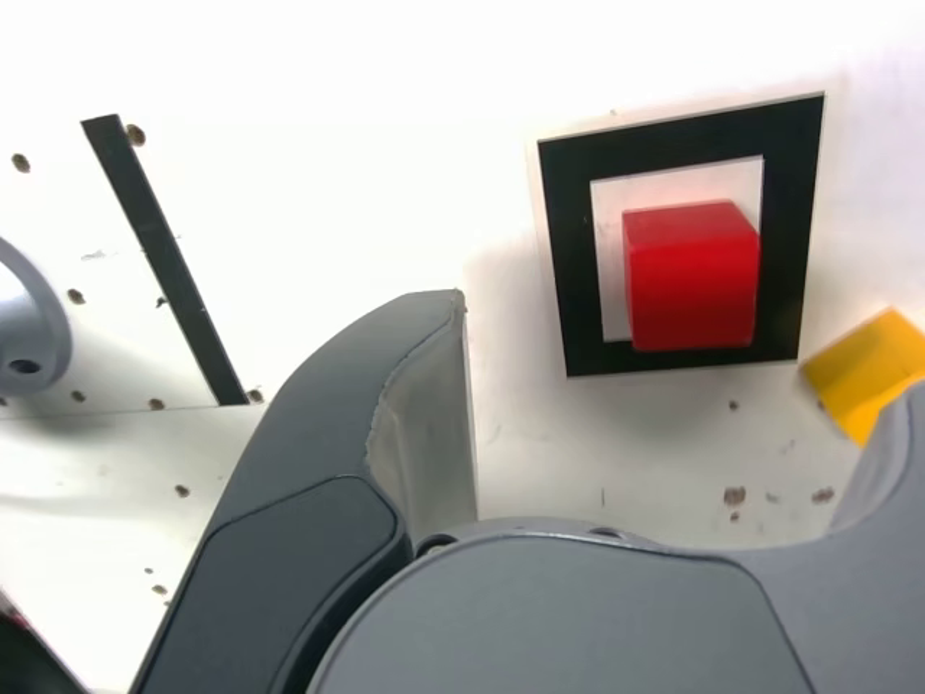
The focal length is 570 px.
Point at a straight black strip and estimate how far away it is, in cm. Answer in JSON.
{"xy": [104, 130], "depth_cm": 24.0}
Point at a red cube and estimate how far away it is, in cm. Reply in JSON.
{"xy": [691, 256], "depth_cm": 18.4}
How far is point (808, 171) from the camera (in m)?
0.201
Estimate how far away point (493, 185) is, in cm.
22.3
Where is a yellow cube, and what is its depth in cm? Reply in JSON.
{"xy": [875, 362], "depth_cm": 21.2}
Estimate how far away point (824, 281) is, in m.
0.219
